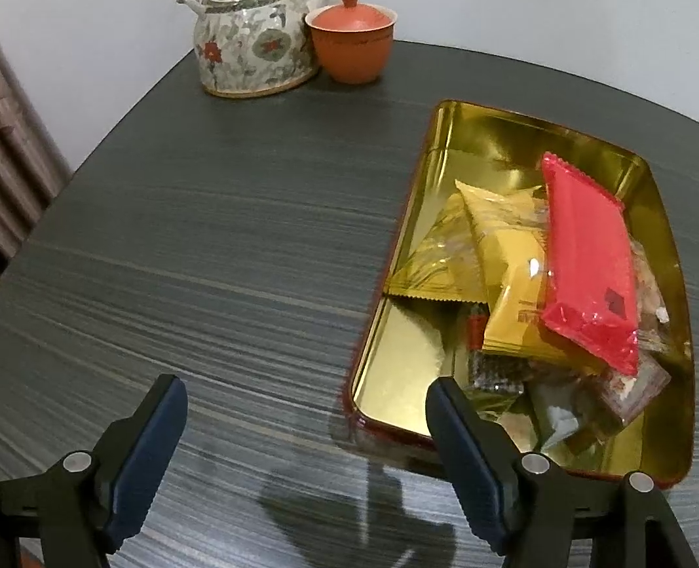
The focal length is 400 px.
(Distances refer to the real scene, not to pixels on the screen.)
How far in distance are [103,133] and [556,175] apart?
2.611 feet

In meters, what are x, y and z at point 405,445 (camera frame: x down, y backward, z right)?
(0.079, -0.185, 0.029)

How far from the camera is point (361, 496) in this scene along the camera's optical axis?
6.80 inches

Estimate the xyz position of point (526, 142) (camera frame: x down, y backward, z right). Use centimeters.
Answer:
(-10.4, -26.9, 13.5)

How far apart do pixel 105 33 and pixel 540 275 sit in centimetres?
68.0

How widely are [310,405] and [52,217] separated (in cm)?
28.0

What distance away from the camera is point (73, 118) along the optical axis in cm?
62.8

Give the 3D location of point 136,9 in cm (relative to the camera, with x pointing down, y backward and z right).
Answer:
(-40.3, -42.6, -29.8)

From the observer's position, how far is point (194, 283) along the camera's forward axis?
0.785ft

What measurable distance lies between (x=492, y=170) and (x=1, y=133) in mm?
898

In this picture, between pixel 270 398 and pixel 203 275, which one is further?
pixel 203 275

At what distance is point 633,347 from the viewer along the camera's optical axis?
0.141 metres

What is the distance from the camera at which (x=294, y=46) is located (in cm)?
33.2

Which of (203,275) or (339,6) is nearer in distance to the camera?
(203,275)

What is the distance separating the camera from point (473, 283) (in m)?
0.180

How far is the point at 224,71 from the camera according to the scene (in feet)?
1.099

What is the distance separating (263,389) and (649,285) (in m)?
0.218

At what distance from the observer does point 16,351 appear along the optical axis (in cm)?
20.9

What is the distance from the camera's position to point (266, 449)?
185mm

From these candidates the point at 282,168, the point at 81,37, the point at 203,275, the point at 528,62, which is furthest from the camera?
the point at 81,37

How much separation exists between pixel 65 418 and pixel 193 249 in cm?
14.0

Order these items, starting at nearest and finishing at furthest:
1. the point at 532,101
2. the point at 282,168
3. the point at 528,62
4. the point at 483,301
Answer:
the point at 483,301, the point at 282,168, the point at 532,101, the point at 528,62
